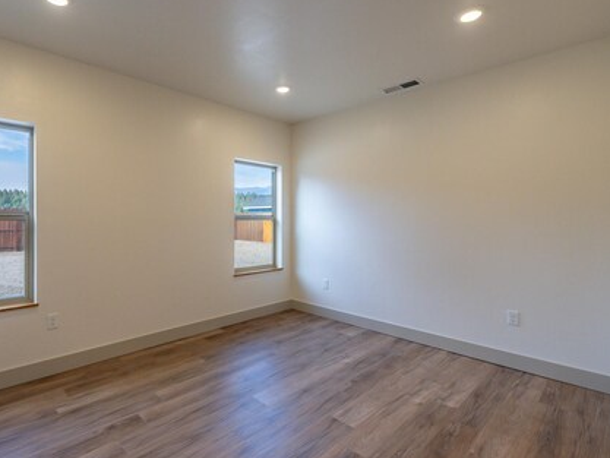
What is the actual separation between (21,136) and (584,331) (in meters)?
4.66

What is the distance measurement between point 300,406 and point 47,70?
3.23 metres

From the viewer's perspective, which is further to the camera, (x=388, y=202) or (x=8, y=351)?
(x=388, y=202)

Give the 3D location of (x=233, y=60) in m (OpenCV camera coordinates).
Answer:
(-0.63, -1.44, 2.93)

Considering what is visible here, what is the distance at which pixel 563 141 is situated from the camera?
3.13 meters

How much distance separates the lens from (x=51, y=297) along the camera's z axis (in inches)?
103

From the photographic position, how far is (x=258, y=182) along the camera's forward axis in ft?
15.4

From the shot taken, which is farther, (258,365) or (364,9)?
(258,365)

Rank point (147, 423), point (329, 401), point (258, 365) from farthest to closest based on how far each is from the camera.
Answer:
1. point (258, 365)
2. point (329, 401)
3. point (147, 423)

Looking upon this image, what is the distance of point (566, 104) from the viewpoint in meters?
3.11

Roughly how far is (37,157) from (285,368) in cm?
269

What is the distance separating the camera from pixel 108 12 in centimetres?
211

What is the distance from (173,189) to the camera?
3.53 m

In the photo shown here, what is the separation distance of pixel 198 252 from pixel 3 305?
1.82 meters

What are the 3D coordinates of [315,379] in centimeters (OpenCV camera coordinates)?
(5, 120, 290)

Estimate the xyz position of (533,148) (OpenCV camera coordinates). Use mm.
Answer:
(1839, -674, 3253)

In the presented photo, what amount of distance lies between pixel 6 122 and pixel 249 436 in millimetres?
2852

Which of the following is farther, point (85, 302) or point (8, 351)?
point (85, 302)

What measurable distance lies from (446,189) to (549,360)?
163cm

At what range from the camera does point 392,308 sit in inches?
161

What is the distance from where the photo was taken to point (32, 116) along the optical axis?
2481 millimetres

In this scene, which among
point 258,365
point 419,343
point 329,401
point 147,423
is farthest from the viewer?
point 419,343

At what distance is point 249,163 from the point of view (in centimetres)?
447
